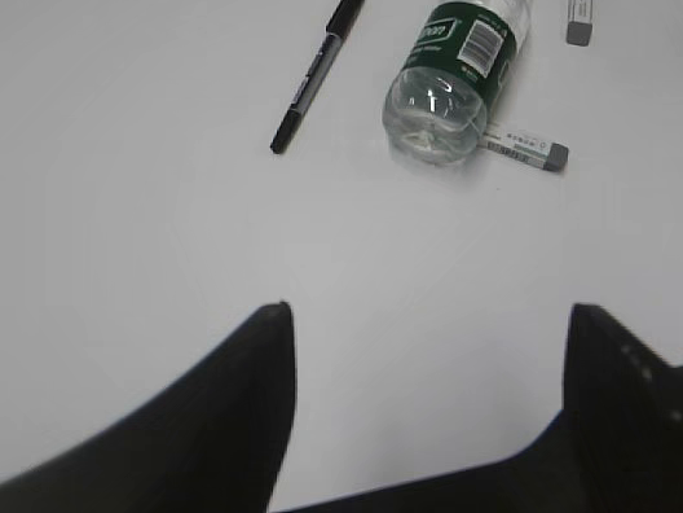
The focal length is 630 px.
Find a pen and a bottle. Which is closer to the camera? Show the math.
Pen: at (338, 27), depth: about 42.0 cm
Bottle: at (444, 92), depth: about 34.5 cm
Compare the depths: 34.5 < 42.0
Closer to the camera: bottle
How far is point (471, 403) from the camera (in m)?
0.32
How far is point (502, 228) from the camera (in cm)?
36.3
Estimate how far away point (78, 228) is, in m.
0.36
